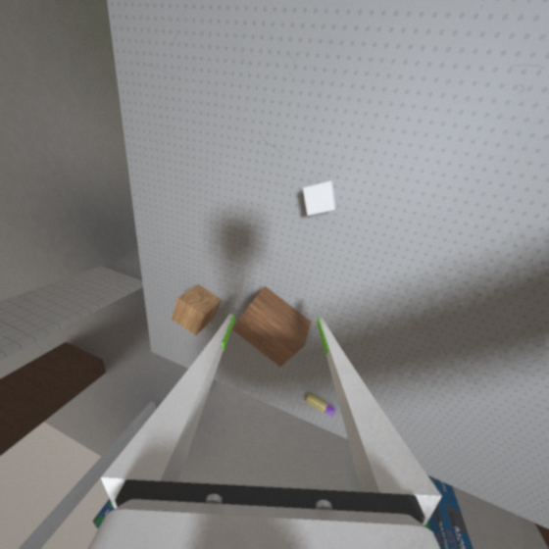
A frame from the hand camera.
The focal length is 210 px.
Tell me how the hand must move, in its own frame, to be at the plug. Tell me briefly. Travel 6.2 cm right, 17.9 cm down and 5.9 cm forward.
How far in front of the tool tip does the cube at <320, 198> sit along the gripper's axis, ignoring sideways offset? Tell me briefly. Approx. 3.9 cm.
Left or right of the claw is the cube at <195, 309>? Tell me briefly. The cube at <195, 309>? left.
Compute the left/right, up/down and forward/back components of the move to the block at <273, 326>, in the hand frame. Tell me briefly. You'd move 0.4 cm left, 3.3 cm down and 3.5 cm forward.
